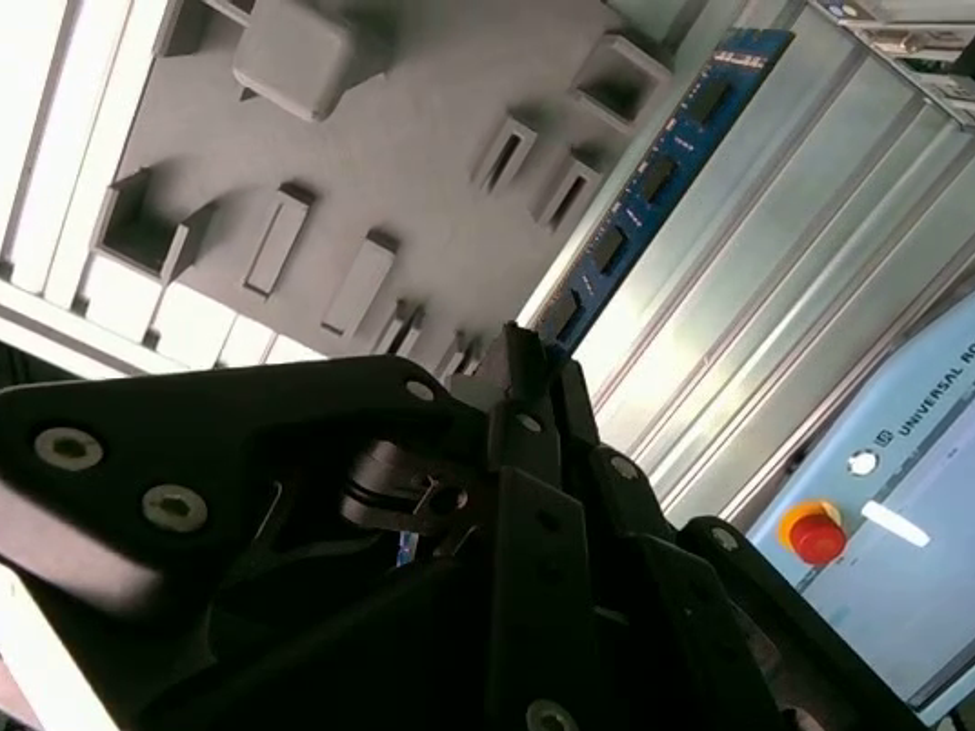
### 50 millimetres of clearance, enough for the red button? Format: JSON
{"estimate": true}

